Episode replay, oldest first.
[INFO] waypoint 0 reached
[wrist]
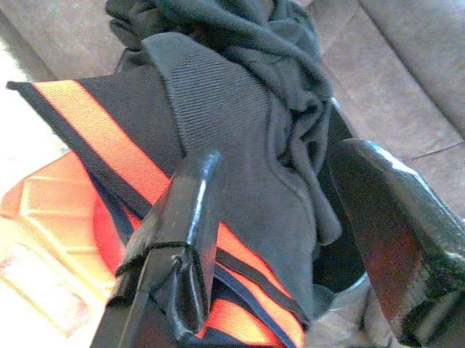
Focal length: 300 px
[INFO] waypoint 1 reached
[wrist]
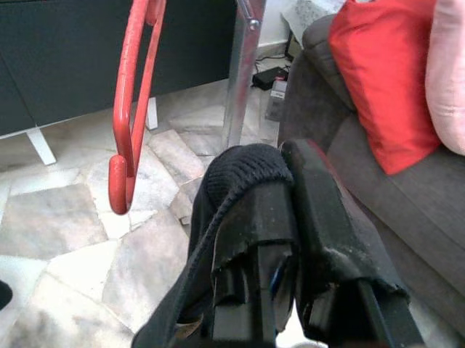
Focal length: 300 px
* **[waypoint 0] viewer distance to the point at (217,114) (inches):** 5
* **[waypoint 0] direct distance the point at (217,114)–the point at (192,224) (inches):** 3
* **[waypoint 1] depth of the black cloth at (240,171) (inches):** 3
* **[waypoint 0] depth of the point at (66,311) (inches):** 27
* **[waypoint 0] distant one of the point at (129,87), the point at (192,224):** point at (129,87)
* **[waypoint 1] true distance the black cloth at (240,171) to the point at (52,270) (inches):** 35
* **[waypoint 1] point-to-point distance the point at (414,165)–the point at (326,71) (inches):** 11
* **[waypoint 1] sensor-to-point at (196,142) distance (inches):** 45
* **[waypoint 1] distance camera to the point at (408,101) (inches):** 22
